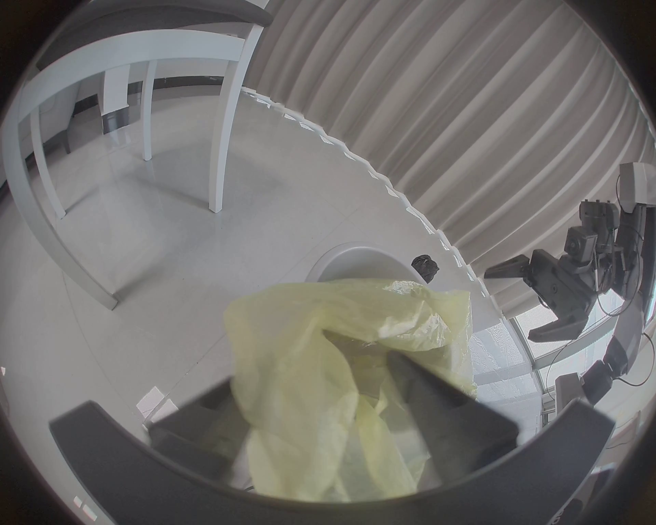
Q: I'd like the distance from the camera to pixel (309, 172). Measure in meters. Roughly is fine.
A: Around 0.76m
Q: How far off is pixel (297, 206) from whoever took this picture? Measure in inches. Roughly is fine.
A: Around 23in
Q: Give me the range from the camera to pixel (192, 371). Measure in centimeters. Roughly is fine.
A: Around 23cm
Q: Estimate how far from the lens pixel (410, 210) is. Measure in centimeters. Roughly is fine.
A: Around 114cm
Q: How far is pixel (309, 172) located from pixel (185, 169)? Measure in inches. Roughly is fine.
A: Around 20in
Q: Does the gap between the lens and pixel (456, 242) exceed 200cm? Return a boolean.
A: False
